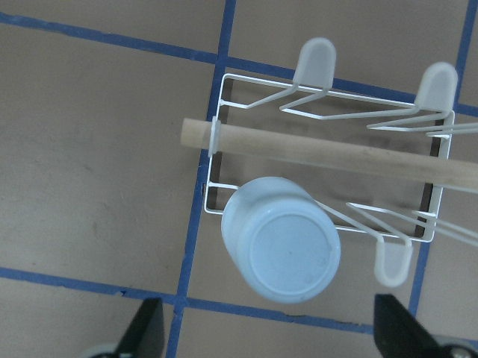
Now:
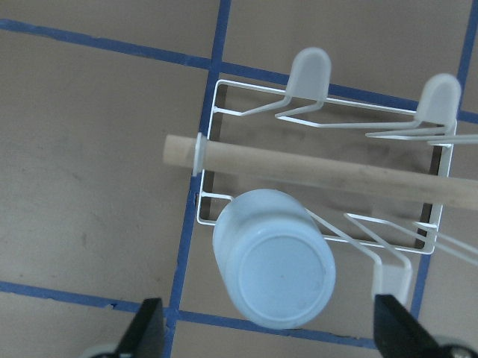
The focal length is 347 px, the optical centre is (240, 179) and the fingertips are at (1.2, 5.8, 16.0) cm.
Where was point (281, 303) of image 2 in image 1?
[289, 278]
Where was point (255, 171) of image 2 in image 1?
[266, 152]
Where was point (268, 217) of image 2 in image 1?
[276, 198]
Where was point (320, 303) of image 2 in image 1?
[326, 278]
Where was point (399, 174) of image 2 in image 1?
[400, 155]
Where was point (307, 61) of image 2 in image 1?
[314, 50]
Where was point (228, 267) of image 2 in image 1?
[240, 245]
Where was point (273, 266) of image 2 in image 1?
[282, 243]
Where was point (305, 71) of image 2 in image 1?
[312, 59]
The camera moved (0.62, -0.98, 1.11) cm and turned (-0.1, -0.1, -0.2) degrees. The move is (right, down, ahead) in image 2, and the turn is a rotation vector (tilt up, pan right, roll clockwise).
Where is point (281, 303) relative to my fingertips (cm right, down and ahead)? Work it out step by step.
Same point in image 1: (289, 278)
Lens distortion: small
Corrected for the turn = (289, 278) rotated by (0.1, 0.1, 0.2) degrees = (289, 278)
Shift in y = 278 − 303 = -25 px
Pixels from centre = 278 − 179 = 99 px
Depth = (focal length × move down − pixels from centre × move ahead) / shift = (347 × (-0.98) − 99 × 1.11) / (-25) = (-340.06 − 109.89) / (-25) = -449.95 / (-25) = 18.0 cm
Right of the camera = (x − centre x) × depth / focal length = (281 − 240) × 18.0 / 347 = 2.1 cm
Down from the camera = (y − centre y) × depth / focal length = (303 − 179) × 18.0 / 347 = 6.4 cm
Offset = (right, down, depth) − fingertips = (2.1, 6.4, 18.0) − (1.2, 5.8, 16.0) = (0.9, 0.6, 2.0) cm
Between the fingers? no
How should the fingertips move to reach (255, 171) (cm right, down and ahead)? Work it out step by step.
Same point in image 1: (266, 152)
Lens distortion: small
Corrected for the turn = (266, 152) rotated by (0.1, 0.1, 0.2) degrees = (267, 151)
Shift in y = 151 − 171 = -20 px
Pixels from centre = 151 − 179 = -28 px
Depth = (focal length × move down − pixels from centre × move ahead) / shift = (347 × (-0.98) − (-28) × 1.11) / (-20) = (-340.06 − (-31.08)) / (-20) = -308.98 / (-20) = 15.4 cm
Right of the camera = (x − centre x) × depth / focal length = (255 − 240) × 15.4 / 347 = 0.7 cm
Down from the camera = (y − centre y) × depth / focal length = (171 − 179) × 15.4 / 347 = -0.4 cm
Offset = (right, down, depth) − fingertips = (0.7, -0.4, 15.4) − (1.2, 5.8, 16.0) = (-0.5, -6.2, -0.6) cm
Between the fingers? no
